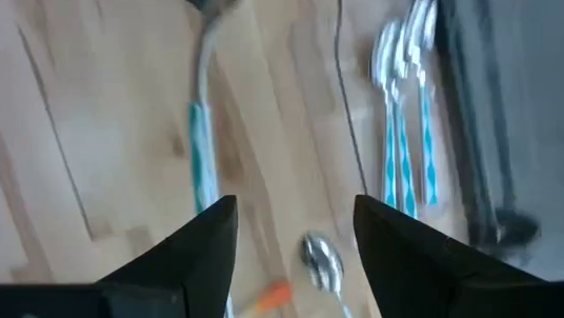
Input: What's the distance to the spot at (123, 299) from the camera position?
(a) 1.7 centimeters
(b) 0.9 centimeters
(c) 6.8 centimeters
(d) 3.4 centimeters
Output: d
Input: What's the distance to the spot at (172, 6) from the camera position?
(a) 26.8 centimeters
(b) 53.2 centimeters
Output: a
Input: What's the distance to the spot at (447, 85) from the camera position?
(a) 70.2 centimeters
(b) 18.0 centimeters
(c) 35.5 centimeters
(d) 138.7 centimeters
Output: c
Input: What's the distance to the spot at (291, 281) from the camera position?
(a) 63.3 centimeters
(b) 31.9 centimeters
Output: b
Input: What's the distance to the spot at (91, 200) from the camera position?
(a) 12.1 centimeters
(b) 117.7 centimeters
(c) 25.8 centimeters
(d) 55.1 centimeters
Output: c
Input: What's the distance to the spot at (41, 270) from the camera position?
(a) 14.2 centimeters
(b) 25.0 centimeters
Output: b
Input: Depth of the spot at (373, 202) from the viewer?
(a) 15.9 centimeters
(b) 10.1 centimeters
Output: b
